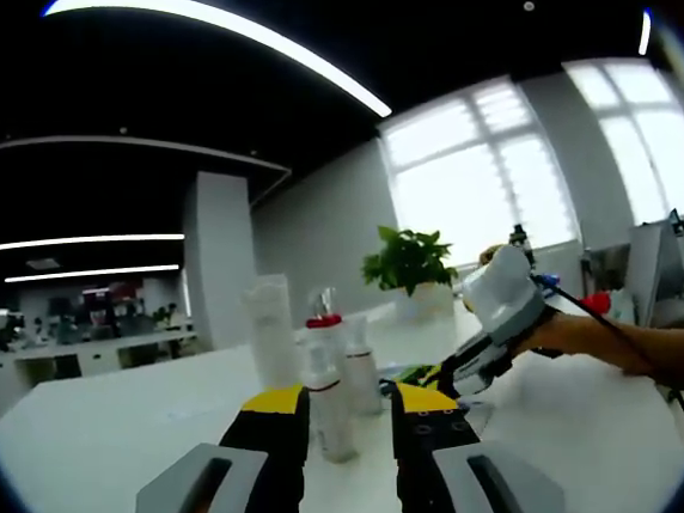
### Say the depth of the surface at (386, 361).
0.47 m

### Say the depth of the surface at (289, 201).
3.46 m

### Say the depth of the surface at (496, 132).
1.86 m

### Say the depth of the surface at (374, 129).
2.62 m

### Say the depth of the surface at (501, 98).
1.78 m

